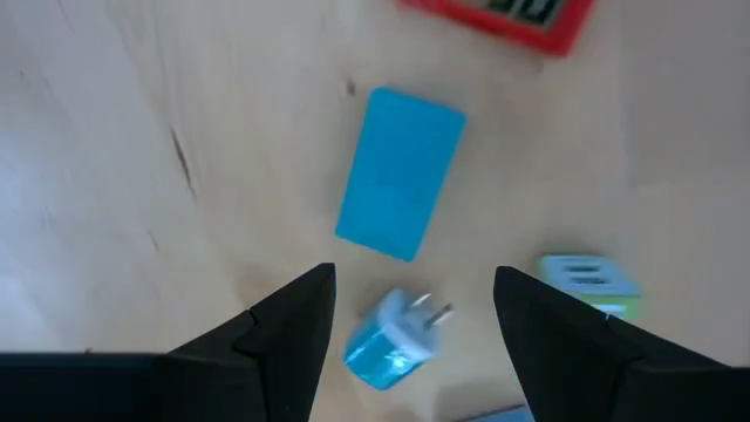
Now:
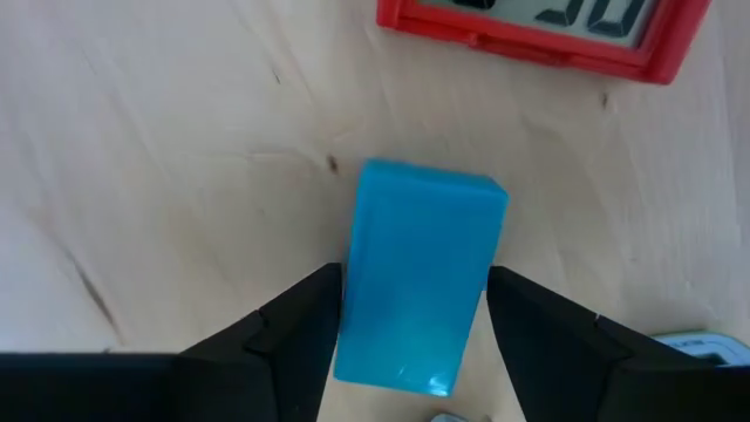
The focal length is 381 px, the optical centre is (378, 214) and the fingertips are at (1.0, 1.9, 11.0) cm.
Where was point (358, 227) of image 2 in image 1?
[365, 128]
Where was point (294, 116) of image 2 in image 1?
[331, 52]
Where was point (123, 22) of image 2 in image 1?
out of view
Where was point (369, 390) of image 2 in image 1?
[356, 251]
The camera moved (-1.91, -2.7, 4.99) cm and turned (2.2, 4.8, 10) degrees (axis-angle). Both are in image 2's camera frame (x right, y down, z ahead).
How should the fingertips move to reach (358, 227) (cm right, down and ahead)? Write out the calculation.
In image 1: (365, 128)
Lens distortion: small
With the camera's turn undone = (365, 128) rotated by (-2.2, -4.8, -10) degrees = (320, 149)
Disparity in y = 149 - 227 = -78 px
Pixels from centre = 149 - 214 = -65 px
Depth = (focal length * move down - pixels from centre * move ahead) / disparity = (381 * (-2.7) - (-65) * 4.99) / (-78) = (-1028.7 - (-324.35)) / (-78) = -704.35 / (-78) = 9.0 cm
Right of the camera = (x - centre x) * depth / focal length = (358 - 378) * 9.0 / 381 = -0.5 cm
Down from the camera = (y - centre y) * depth / focal length = (227 - 214) * 9.0 / 381 = 0.3 cm
From the fingertips = (right, down, depth) - fingertips = (-0.5, 0.3, 9.0) - (1.0, 1.9, 11.0) = (-1.5, -1.6, -2.0) cm
Between the fingers? no
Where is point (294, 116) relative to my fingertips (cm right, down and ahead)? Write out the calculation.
In image 1: (331, 52)
Lens distortion: small
With the camera's turn undone = (331, 52) rotated by (-2.2, -4.8, -10) degrees = (273, 80)
Disparity in y = 80 - 116 = -36 px
Pixels from centre = 80 - 214 = -134 px
Depth = (focal length * move down - pixels from centre * move ahead) / disparity = (381 * (-2.7) - (-134) * 4.99) / (-36) = (-1028.7 - (-668.66)) / (-36) = -360.04 / (-36) = 10.0 cm
Right of the camera = (x - centre x) * depth / focal length = (294 - 378) * 10.0 / 381 = -2.2 cm
Down from the camera = (y - centre y) * depth / focal length = (116 - 214) * 10.0 / 381 = -2.6 cm
From the fingertips = (right, down, depth) - fingertips = (-2.2, -2.6, 10.0) - (1.0, 1.9, 11.0) = (-3.2, -4.5, -1.0) cm
Between the fingers? no
